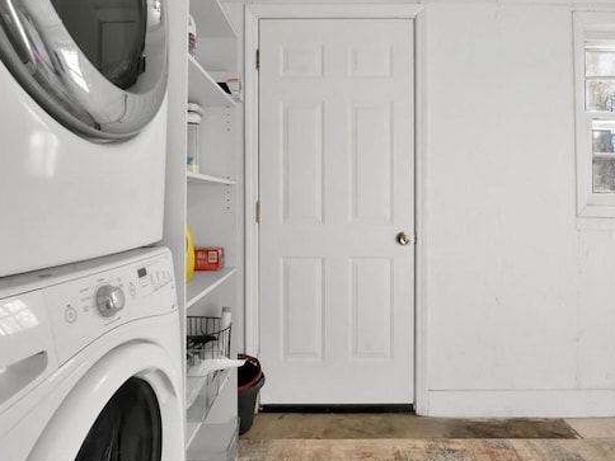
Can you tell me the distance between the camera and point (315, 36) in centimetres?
224

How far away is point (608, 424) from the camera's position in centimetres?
215

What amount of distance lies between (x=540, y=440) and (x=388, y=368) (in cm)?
74

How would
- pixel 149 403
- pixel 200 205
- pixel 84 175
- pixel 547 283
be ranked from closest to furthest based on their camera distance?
pixel 84 175 → pixel 149 403 → pixel 200 205 → pixel 547 283

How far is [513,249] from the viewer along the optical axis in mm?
2241

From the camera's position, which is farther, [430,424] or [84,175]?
[430,424]

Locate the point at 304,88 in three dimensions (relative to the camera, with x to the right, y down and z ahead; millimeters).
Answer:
(-15, -742, 2247)

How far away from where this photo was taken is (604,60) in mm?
2266

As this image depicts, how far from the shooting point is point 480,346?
2.26 metres

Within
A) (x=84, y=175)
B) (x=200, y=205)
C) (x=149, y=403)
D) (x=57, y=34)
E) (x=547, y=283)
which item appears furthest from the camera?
(x=547, y=283)

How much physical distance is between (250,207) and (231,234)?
0.46 m

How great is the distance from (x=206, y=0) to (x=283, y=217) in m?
1.09

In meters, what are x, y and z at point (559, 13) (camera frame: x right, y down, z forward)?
(1.32, -1.13, 2.15)

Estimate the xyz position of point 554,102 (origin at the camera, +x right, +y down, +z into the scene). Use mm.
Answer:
(1289, -670, 2182)

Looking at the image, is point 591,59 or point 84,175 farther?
point 591,59

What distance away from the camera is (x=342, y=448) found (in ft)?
6.40

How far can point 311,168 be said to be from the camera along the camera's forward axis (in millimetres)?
2262

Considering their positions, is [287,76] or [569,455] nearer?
[569,455]

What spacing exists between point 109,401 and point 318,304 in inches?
62.1

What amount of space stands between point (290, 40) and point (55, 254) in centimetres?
190

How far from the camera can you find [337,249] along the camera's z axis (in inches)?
90.0

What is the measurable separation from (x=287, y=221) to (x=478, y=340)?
1.16 meters

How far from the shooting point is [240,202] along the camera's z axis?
2.30 metres
